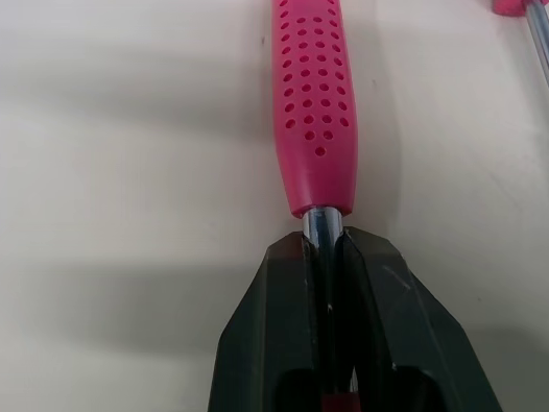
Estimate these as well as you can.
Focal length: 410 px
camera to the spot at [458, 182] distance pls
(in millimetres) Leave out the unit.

116

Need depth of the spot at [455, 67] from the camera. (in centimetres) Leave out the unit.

13

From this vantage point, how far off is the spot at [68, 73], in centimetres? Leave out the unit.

12

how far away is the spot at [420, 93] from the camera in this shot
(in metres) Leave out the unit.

0.13

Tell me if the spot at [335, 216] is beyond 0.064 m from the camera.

Yes.

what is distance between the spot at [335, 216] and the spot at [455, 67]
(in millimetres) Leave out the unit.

77

